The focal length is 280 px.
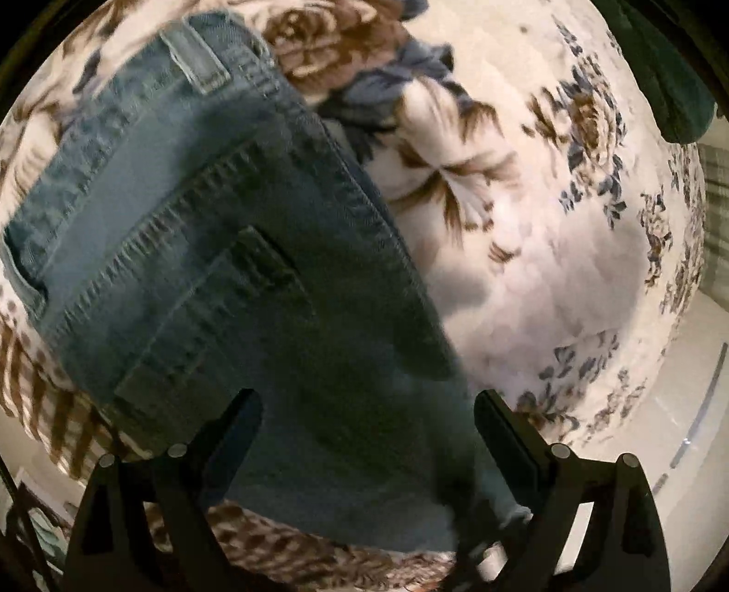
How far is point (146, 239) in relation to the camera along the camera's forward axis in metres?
0.096

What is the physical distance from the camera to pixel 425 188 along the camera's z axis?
0.488 feet

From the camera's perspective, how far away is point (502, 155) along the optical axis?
15.4 centimetres

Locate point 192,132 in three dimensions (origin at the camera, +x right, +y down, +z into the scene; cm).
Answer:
(-7.4, -7.1, 8.9)

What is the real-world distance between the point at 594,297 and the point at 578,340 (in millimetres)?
54

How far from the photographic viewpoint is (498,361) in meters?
0.216

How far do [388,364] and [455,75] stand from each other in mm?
179

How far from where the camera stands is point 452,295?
0.587 ft

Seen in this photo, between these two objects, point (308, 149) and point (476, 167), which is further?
point (476, 167)

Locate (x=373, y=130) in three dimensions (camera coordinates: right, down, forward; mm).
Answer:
(5, -88, 131)

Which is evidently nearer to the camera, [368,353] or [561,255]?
[368,353]

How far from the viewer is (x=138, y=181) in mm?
88

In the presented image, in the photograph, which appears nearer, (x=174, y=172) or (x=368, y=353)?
(x=174, y=172)

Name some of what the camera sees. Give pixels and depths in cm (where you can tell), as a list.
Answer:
- back pocket (211,329)
- dark green cloth (663,80)
- floral bedspread (548,274): 20.3 cm

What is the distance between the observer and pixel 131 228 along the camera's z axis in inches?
3.63

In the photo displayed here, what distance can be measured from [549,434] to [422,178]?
0.410 meters

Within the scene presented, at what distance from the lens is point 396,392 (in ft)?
0.487

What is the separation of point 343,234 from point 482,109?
128 millimetres
